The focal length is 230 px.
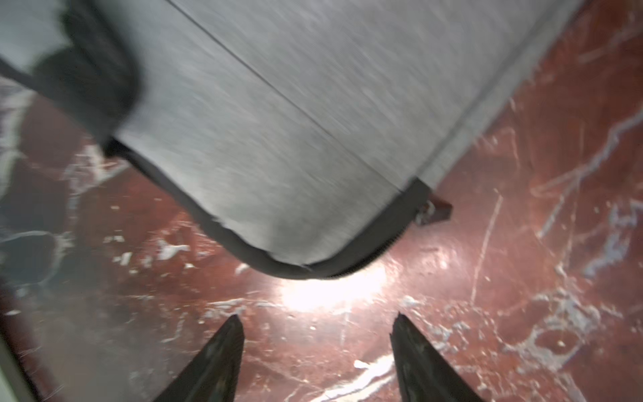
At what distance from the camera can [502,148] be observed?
113mm

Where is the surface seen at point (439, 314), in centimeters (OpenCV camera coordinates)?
(7.5, 6.5, 13.6)

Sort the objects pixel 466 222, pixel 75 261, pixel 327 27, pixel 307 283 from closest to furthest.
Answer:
pixel 327 27 < pixel 466 222 < pixel 307 283 < pixel 75 261

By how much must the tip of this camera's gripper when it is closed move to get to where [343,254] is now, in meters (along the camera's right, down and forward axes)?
(0.015, -0.021, 0.036)

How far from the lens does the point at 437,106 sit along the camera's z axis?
0.360 feet

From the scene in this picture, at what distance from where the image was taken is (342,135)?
0.367ft

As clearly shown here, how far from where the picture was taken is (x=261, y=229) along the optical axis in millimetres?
135

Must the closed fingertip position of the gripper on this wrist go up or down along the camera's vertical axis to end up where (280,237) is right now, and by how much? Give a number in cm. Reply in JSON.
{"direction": "up", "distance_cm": 2.9}

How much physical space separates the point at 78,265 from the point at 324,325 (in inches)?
7.73

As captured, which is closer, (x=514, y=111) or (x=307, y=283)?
(x=514, y=111)

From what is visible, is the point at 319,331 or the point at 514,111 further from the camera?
the point at 319,331

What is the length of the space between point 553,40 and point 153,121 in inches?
7.63

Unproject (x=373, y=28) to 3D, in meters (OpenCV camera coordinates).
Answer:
(0.025, -0.069, 0.099)

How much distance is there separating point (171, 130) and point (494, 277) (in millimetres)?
192

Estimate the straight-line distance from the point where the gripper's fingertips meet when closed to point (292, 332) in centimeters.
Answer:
7.2

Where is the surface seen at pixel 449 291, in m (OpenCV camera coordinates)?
(0.078, 0.051, 0.133)

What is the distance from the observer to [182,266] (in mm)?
160

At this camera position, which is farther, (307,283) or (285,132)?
(307,283)

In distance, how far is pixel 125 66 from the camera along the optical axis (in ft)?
0.355

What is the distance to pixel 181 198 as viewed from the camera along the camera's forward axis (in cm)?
13.8

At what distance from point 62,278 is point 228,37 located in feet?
0.739

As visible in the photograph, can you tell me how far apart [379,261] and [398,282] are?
17mm

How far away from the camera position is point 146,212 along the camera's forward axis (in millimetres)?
155

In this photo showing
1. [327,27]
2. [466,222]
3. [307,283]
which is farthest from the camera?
[307,283]

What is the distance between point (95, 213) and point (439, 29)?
23.8cm

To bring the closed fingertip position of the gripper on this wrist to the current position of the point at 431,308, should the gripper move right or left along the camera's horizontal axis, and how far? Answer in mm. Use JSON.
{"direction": "right", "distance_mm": 69}

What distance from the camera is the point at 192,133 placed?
0.382ft
